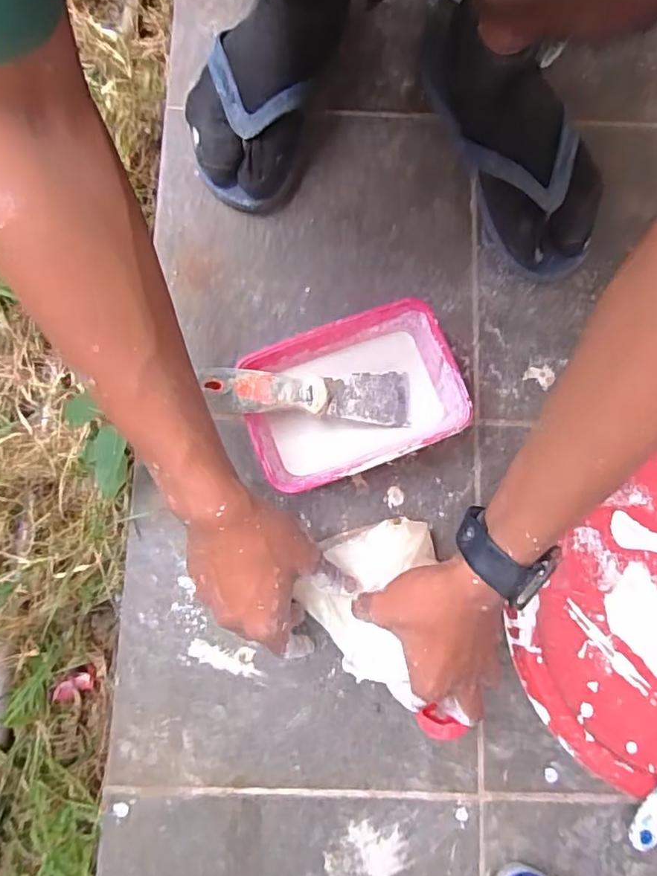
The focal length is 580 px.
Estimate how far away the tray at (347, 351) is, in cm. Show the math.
Edges: (247, 432), (455, 358)
Actual size across the view ≈ 18.7 cm
Size in pixels = √((455 - 247)² + (432 - 358)²) = 221 px
Distance = focal length × actual size / size in pixels = 580 × 18.7 / 221 = 49.1 cm
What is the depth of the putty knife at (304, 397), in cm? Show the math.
Edges: (204, 397), (409, 401)
Actual size across the view ≈ 16.5 cm
Size in pixels = √((409 - 204)² + (401 - 397)²) = 205 px
Distance = focal length × actual size / size in pixels = 580 × 16.5 / 205 = 46.7 cm
